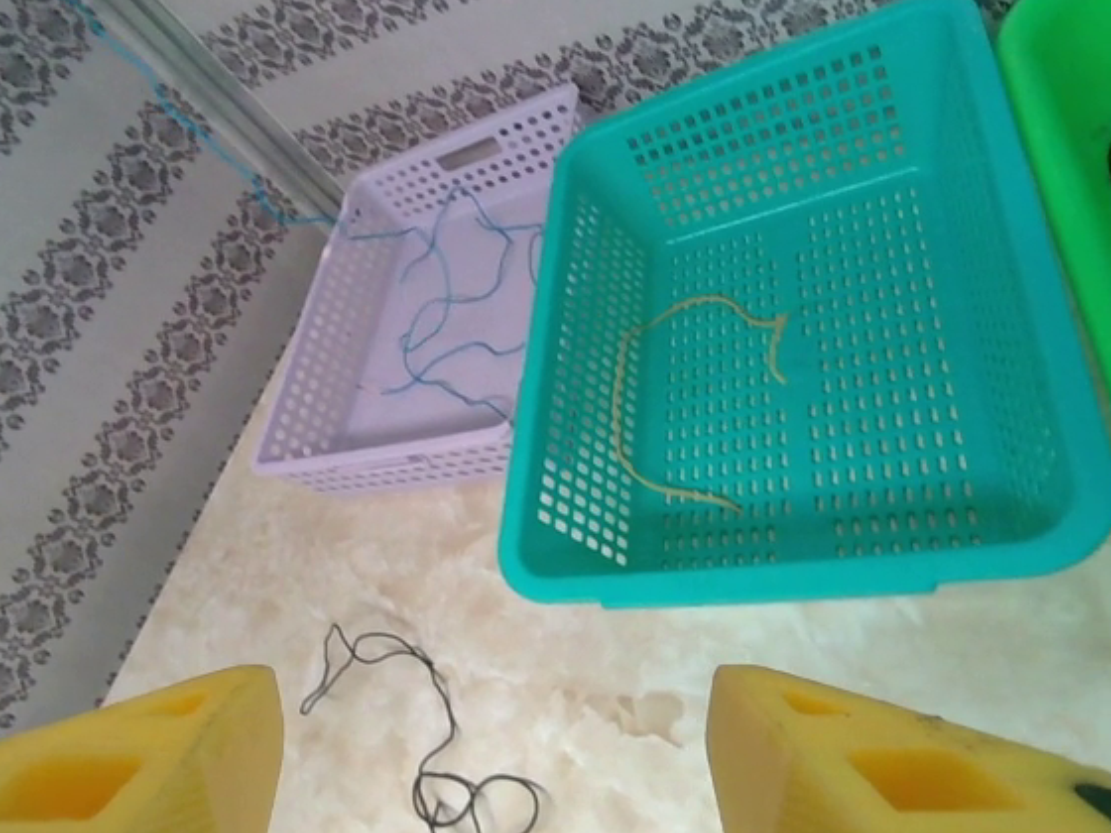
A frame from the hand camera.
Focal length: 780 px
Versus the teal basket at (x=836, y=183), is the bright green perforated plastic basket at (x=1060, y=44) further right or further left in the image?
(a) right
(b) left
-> a
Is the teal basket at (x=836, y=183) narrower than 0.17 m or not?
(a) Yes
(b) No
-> b
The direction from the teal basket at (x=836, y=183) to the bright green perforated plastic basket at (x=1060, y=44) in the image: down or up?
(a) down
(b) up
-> b
